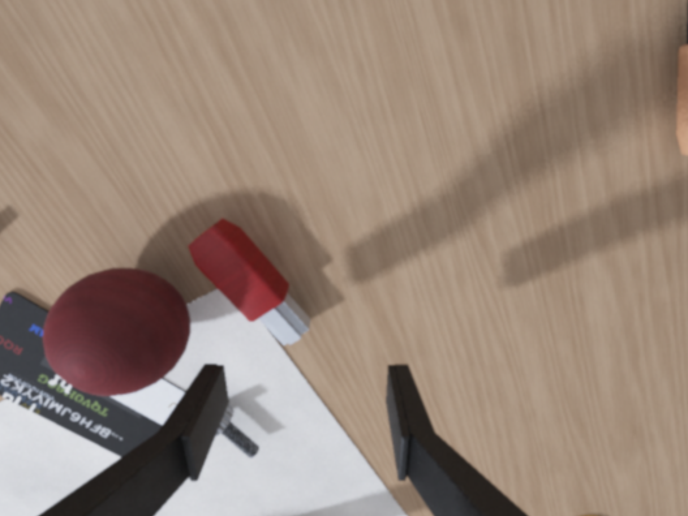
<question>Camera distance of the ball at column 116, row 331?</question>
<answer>0.099 meters.</answer>
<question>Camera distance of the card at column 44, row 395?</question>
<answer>0.153 meters.</answer>
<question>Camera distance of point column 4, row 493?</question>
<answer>0.180 meters.</answer>
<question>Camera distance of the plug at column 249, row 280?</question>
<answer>0.117 meters.</answer>
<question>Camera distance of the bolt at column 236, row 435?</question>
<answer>0.149 meters.</answer>
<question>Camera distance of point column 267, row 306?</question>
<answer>0.120 meters.</answer>
